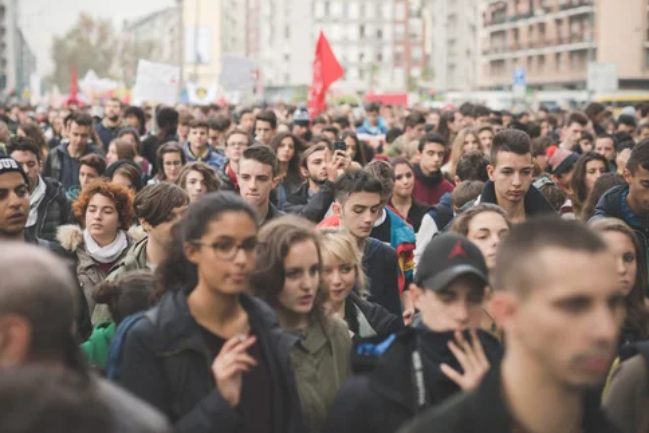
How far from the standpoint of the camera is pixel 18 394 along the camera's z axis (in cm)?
244

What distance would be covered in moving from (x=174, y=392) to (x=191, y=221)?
660 millimetres

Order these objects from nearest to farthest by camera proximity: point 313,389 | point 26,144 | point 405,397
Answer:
point 405,397 → point 313,389 → point 26,144

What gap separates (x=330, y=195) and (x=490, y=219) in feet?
9.58

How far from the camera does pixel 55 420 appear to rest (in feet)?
7.97

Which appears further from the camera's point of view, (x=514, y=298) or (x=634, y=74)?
(x=634, y=74)

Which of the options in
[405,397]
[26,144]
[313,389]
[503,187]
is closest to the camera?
[405,397]

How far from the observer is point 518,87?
40.5m

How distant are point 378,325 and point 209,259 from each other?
1.89 metres

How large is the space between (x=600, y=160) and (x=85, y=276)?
5489 millimetres

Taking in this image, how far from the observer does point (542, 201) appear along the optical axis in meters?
7.44

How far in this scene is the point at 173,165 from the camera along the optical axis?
11.1 m

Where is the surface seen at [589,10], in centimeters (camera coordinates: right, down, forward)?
(1846, -1440, 7840)

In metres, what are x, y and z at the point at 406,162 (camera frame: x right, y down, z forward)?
(0.73, -0.47, 9.90)

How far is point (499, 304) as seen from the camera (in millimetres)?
2972

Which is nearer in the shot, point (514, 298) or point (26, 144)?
point (514, 298)

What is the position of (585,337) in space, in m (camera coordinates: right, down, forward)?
(0.64, 0.29, 2.76)

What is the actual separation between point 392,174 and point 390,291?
1.54m

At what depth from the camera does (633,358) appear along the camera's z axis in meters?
4.04

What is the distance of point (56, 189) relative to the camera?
936cm

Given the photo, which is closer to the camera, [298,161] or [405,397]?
[405,397]

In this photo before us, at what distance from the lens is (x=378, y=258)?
694 centimetres

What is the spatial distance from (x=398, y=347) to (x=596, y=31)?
77532 millimetres
